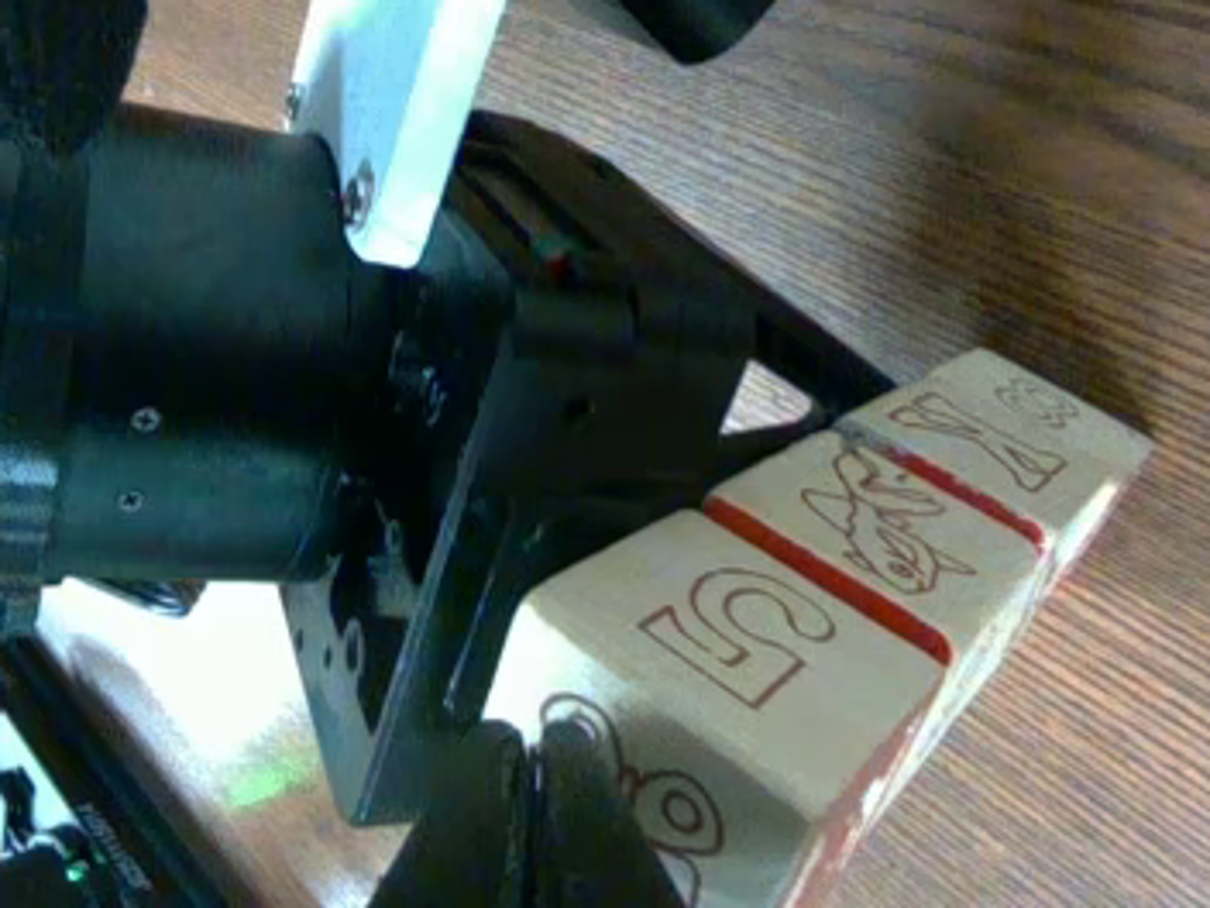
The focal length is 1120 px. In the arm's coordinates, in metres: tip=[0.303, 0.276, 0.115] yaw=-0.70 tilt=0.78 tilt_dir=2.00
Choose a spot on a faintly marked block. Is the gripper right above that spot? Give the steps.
Faintly marked block: pixel (1002, 438)
Where the gripper would land: (1033, 511)
Gap right in the picture: about 0.007 m (measured parallel to the ground, though from here the point appears left of the landing spot)
Gap up in the picture: about 0.018 m
Picture right, in the arm's axes = (cos(yaw), sin(yaw)) = (cos(-0.70), sin(-0.70)) = (0.765, -0.644)
Picture up, in the arm's axes = (-sin(yaw), cos(yaw)) = (0.644, 0.765)
Move = gap right * picture right + gap up * picture up = 0.007 * (0.765, -0.644) + 0.018 * (0.644, 0.765) = (0.017, 0.009) m
New position = tip + move = (0.303, 0.276) + (0.017, 0.009) = (0.320, 0.285) m
Length of the move = sqrt(0.017^2 + 0.009^2) = 0.019 m
Lined up (within 0.02 m)? 0.019 < 0.02, so yes
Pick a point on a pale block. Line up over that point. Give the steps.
Pale block: pixel (751, 696)
Where the gripper would land: (1033, 511)
Gap right in the picture: about 0.014 m (measured parallel to the ground, though from here the point appears left of the landing spot)
Gap up in the picture: about 0.008 m (measured parallel to the ground, though from here the point appears below the landing spot)
Picture right, in the arm's axes = (cos(yaw), sin(yaw)) = (cos(-0.70), sin(-0.70)) = (0.765, -0.644)
Picture up, in the arm's axes = (-sin(yaw), cos(yaw)) = (0.644, 0.765)
Move = gap right * picture right + gap up * picture up = 0.014 * (0.765, -0.644) + 0.008 * (0.644, 0.765) = (0.016, -0.003) m
New position = tip + move = (0.303, 0.276) + (0.016, -0.003) = (0.319, 0.273) m
Length of the move = sqrt(0.016^2 + (-0.003)^2) = 0.016 m
Lined up before moving (within 0.02 m)? 0.016 < 0.02, so yes
